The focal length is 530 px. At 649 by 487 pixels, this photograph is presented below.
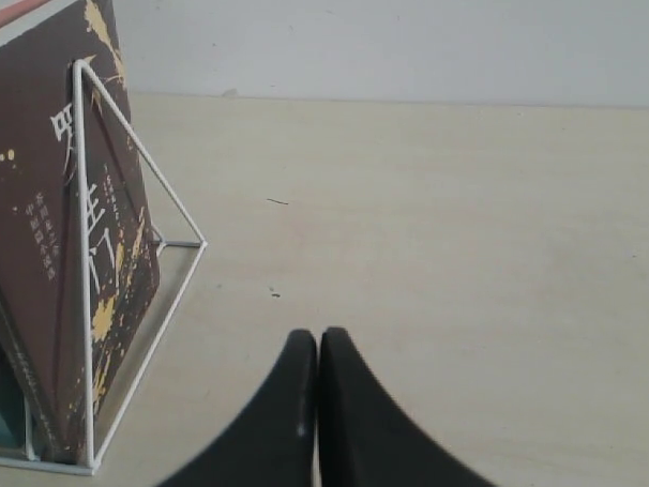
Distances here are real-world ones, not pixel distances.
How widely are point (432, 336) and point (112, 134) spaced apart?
0.24m

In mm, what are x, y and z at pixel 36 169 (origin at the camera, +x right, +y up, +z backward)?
(-121, 31, -223)

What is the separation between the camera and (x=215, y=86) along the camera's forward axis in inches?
26.80

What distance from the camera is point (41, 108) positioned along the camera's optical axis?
0.727ft

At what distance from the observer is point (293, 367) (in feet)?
0.32

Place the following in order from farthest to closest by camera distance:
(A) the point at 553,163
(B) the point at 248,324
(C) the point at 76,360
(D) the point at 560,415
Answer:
(A) the point at 553,163 > (B) the point at 248,324 > (D) the point at 560,415 > (C) the point at 76,360

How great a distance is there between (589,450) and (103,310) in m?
0.28

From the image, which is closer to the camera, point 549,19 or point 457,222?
point 457,222

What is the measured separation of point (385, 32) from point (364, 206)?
24.9 cm

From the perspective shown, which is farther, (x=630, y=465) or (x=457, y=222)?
(x=457, y=222)

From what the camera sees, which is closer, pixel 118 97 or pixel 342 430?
pixel 342 430

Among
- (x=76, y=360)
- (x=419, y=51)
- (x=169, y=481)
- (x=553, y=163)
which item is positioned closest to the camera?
(x=169, y=481)

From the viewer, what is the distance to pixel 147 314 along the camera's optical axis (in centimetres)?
37.8

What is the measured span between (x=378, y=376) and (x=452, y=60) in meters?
0.43

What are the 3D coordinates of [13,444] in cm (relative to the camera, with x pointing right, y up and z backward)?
(-16.8, -10.9, -29.0)

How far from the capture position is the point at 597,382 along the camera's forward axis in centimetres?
32.9

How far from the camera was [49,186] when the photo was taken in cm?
23.4

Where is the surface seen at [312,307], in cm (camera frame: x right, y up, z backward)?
(-0.9, -4.6, -37.8)

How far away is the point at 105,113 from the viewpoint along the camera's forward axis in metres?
0.28

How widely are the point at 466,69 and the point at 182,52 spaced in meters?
0.35

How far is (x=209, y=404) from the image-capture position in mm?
317

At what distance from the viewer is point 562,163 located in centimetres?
53.4

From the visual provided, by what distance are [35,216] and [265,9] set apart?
0.47 m
